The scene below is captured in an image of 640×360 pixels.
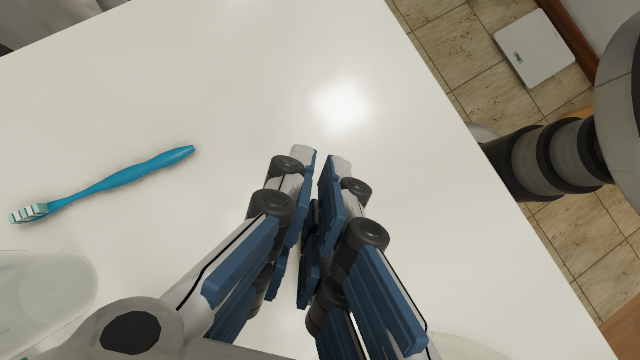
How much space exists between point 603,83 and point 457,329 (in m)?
0.33

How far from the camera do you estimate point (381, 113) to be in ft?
1.03

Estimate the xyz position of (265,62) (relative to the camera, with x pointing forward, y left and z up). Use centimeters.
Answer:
(30.6, 5.7, 12.2)

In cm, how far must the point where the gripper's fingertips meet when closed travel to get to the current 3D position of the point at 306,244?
2.0

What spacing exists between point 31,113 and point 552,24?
6.110 ft

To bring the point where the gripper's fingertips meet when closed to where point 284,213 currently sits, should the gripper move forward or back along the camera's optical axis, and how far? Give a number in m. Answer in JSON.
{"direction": "back", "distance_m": 0.059}

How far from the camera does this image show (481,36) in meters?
1.35

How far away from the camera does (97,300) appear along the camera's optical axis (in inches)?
10.25

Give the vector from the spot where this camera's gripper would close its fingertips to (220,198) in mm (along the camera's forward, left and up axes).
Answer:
(135, 90, -5)

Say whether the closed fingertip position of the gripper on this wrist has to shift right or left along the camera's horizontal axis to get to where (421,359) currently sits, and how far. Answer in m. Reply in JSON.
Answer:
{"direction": "right", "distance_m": 0.029}

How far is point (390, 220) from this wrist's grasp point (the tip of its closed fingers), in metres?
0.17

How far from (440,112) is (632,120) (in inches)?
7.69

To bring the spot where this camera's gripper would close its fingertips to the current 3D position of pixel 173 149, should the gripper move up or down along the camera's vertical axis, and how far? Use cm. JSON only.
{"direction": "up", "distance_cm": 4.1}

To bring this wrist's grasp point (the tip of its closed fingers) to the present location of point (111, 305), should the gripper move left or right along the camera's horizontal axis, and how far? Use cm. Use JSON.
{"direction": "left", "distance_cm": 2.7}

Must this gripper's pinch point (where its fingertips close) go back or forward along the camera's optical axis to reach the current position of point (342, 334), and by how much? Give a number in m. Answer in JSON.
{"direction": "back", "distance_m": 0.056}

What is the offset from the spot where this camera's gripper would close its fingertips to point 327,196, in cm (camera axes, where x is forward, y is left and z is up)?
(-2.6, -0.9, 0.6)

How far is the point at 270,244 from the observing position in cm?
8.7

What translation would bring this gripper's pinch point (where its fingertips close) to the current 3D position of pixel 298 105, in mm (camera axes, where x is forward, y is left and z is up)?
(156, 16, 90)

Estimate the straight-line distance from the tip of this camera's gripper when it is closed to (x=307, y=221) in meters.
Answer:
0.01

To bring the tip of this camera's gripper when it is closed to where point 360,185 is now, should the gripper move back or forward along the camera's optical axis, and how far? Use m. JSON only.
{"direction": "back", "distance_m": 0.021}
